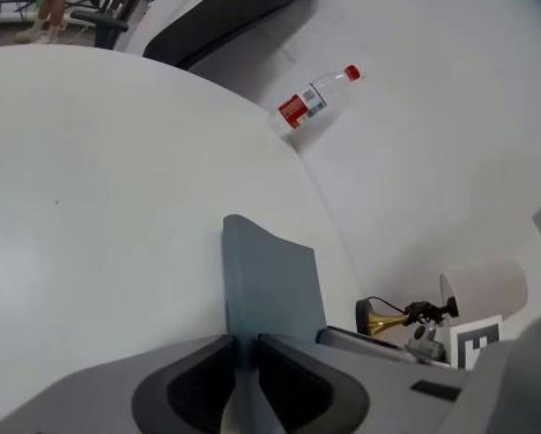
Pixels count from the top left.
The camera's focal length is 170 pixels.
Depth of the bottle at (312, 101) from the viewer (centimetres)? 35.7 centimetres
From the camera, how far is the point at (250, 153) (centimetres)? 24.8 centimetres
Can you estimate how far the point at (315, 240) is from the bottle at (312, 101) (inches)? 11.7 inches
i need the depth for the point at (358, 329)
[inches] 12.6 inches
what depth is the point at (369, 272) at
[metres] 0.445 metres
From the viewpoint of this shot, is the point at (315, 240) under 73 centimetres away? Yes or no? Yes
